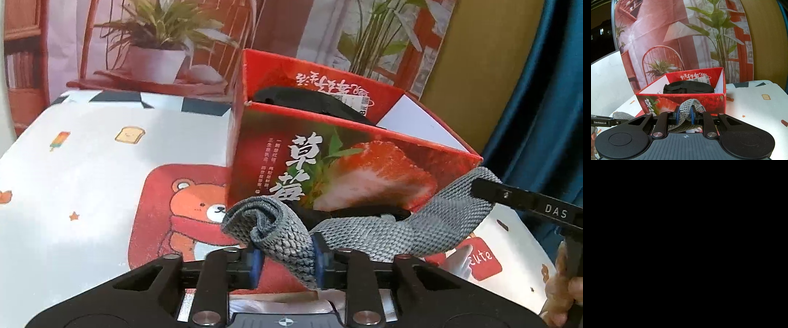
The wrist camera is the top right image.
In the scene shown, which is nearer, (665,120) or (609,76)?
(665,120)

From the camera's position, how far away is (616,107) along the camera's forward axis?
1.031 meters

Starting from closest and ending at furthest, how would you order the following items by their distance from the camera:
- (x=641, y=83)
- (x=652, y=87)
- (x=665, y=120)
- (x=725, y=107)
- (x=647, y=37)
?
(x=665, y=120) < (x=725, y=107) < (x=652, y=87) < (x=647, y=37) < (x=641, y=83)

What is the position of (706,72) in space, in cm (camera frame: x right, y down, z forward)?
(9.9, -6.4, 42.3)

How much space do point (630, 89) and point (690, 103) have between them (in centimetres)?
130.6

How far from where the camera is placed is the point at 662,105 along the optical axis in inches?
11.21

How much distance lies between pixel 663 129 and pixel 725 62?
624 millimetres

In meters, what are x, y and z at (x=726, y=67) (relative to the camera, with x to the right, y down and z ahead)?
(0.285, -0.131, 0.589)

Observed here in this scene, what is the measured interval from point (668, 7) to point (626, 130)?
0.787 meters

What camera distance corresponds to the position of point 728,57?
0.557 metres

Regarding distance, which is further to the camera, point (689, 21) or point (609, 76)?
point (609, 76)

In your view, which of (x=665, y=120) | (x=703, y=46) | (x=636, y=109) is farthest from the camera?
(x=703, y=46)

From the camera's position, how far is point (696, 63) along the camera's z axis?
2.145 feet

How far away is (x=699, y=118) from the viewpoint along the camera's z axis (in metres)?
0.089

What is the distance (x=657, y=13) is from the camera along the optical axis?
0.553 meters

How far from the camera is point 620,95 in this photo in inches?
42.89

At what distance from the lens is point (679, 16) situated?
52.7cm

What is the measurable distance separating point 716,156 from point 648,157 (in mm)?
37

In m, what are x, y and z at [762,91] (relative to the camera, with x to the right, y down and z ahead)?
(0.392, 0.029, 0.343)

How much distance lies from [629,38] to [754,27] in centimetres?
109.7

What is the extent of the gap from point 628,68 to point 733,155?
113.2cm

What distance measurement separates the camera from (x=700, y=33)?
0.548 metres

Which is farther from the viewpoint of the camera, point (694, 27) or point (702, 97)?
point (694, 27)
